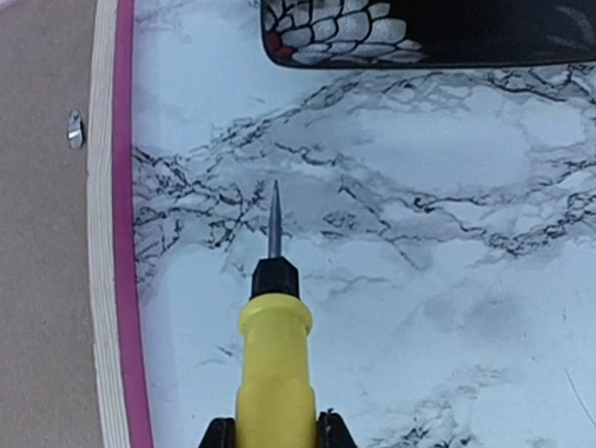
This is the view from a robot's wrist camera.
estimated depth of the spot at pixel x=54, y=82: 24.0 centimetres
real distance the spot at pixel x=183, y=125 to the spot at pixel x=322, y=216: 8.6 centimetres
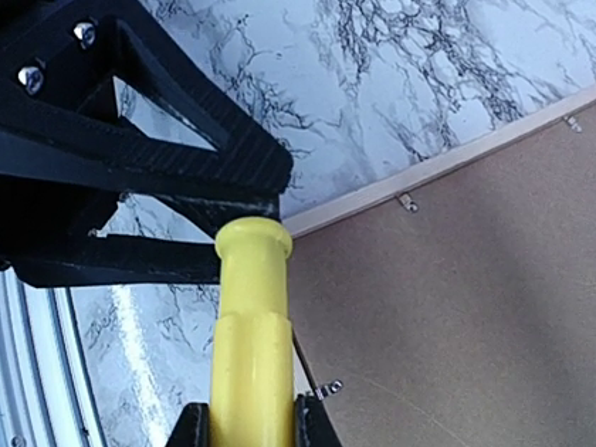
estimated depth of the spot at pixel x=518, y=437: 30.1 centimetres
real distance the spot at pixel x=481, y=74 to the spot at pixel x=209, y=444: 42.3 centimetres
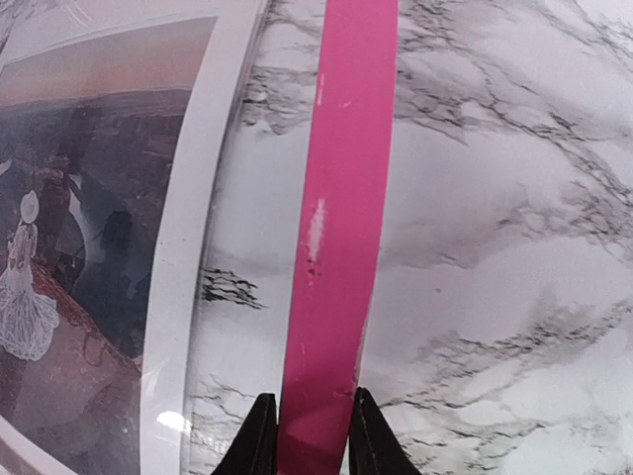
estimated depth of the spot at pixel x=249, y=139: 16.0 centimetres
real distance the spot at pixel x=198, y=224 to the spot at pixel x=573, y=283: 18.3 centimetres
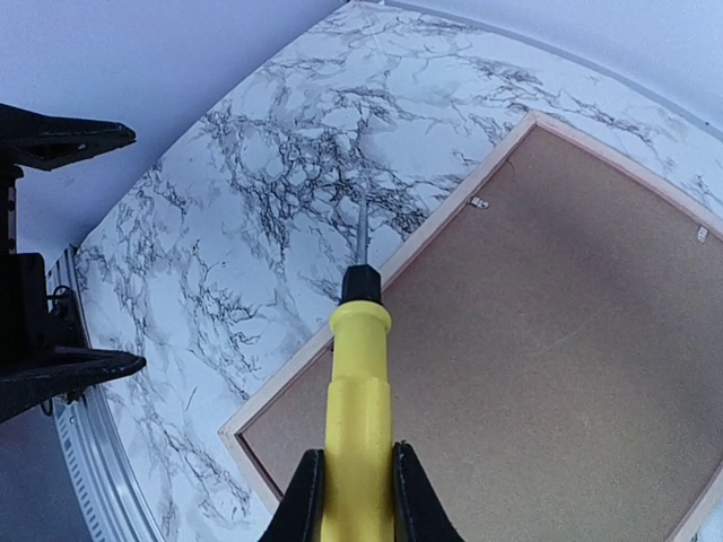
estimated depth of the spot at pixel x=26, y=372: 11.6 centimetres
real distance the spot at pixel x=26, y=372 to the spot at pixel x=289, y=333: 25.0 centimetres
